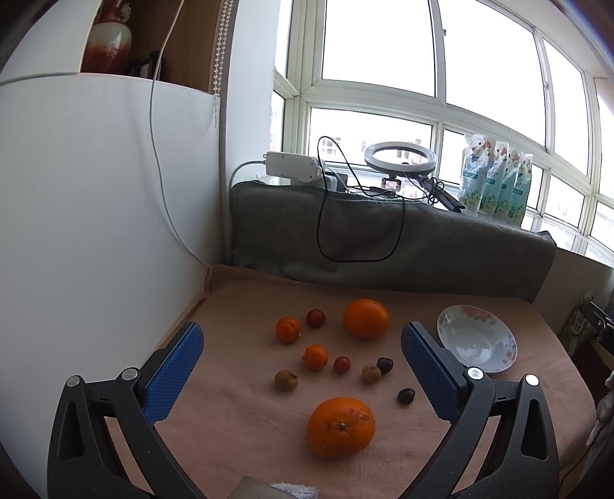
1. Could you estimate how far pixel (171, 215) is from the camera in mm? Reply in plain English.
315 mm.
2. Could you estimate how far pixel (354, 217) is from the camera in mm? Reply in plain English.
406 mm.
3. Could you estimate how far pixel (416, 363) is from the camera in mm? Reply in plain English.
87 mm.
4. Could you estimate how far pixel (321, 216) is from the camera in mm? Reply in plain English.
418 mm.
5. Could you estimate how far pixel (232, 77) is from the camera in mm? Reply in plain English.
362 mm.
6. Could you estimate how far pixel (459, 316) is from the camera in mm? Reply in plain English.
377 mm.
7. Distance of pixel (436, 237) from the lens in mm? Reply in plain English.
About 392 mm from the camera.
